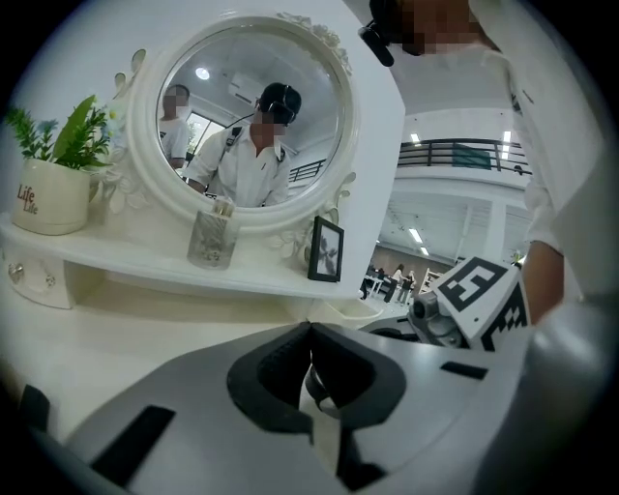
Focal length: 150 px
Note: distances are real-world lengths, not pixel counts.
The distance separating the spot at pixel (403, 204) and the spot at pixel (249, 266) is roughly 146.7 inches.
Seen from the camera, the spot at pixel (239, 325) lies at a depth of 8.7 inches.
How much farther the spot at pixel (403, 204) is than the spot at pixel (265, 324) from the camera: 107.0 inches.
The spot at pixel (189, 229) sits 8.1 inches from the camera.
